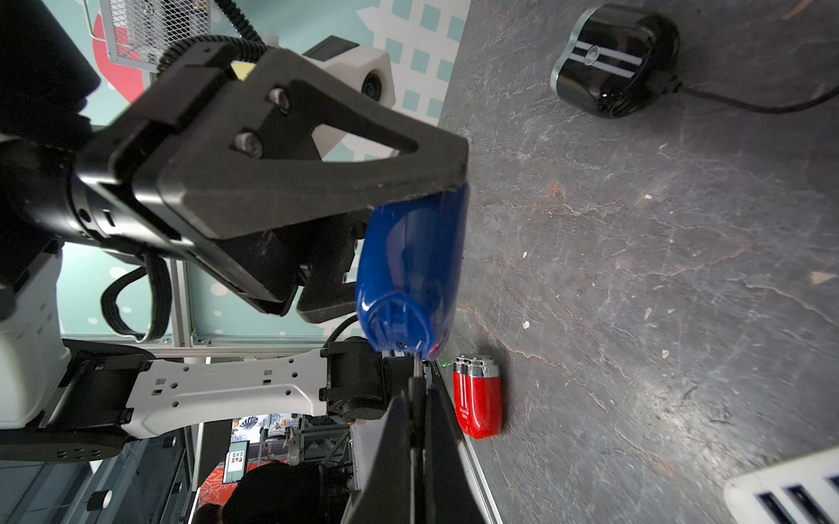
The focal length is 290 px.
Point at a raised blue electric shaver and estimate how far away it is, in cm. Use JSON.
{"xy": [408, 263], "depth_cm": 8.3}
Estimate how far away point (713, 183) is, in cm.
15.3
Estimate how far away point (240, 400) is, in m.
0.322
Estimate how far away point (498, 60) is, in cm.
35.1
